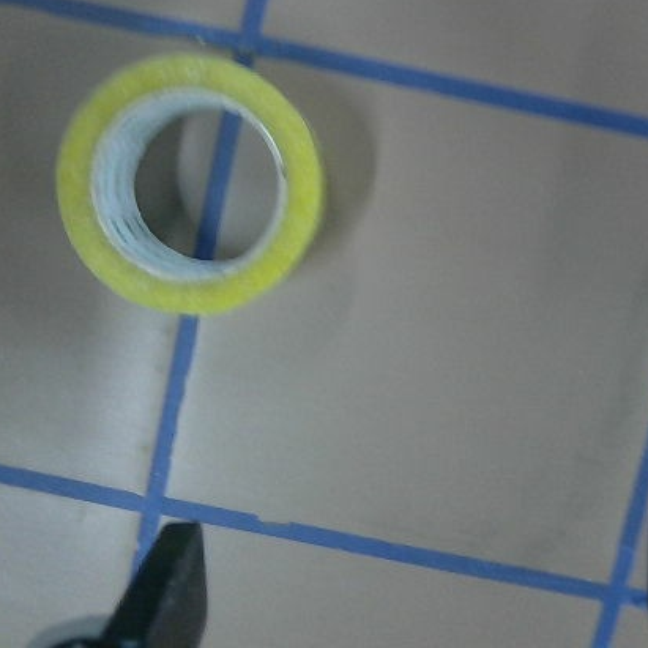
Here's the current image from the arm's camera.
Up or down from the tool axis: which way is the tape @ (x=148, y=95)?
Up
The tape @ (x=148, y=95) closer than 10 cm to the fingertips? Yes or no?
No
